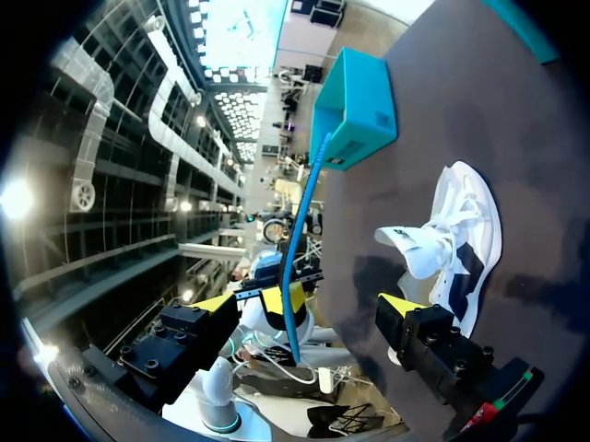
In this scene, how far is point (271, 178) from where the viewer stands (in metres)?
6.879

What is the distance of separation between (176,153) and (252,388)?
6457 millimetres

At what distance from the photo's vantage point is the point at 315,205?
3598mm

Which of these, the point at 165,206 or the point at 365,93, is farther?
the point at 165,206

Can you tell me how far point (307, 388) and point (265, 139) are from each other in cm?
745.0

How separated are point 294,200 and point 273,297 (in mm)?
2835

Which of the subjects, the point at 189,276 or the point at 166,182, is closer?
the point at 166,182

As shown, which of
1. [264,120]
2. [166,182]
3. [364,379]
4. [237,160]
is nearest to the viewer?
[364,379]

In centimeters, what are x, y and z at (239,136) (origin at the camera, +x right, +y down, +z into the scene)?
(-286.4, -375.0, 713.0)

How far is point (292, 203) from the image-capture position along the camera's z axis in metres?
3.070

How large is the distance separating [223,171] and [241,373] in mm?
7470

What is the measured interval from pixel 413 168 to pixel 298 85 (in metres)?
7.248

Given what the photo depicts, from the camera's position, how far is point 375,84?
39.1cm

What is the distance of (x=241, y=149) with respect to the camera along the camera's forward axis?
24.005 ft

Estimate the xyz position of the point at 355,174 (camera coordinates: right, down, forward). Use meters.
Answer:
(0.164, -0.180, 0.641)

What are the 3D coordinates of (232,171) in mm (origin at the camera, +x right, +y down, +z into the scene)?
(-3189, -2329, 7586)

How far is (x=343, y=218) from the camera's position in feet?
2.398

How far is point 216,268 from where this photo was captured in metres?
7.043

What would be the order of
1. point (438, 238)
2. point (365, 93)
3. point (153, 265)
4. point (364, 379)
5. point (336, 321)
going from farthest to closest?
point (153, 265)
point (364, 379)
point (336, 321)
point (365, 93)
point (438, 238)

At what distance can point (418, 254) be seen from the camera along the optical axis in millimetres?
157

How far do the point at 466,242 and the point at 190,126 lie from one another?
7898 mm

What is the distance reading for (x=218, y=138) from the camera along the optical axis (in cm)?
705.2

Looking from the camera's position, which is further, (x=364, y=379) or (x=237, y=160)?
(x=237, y=160)
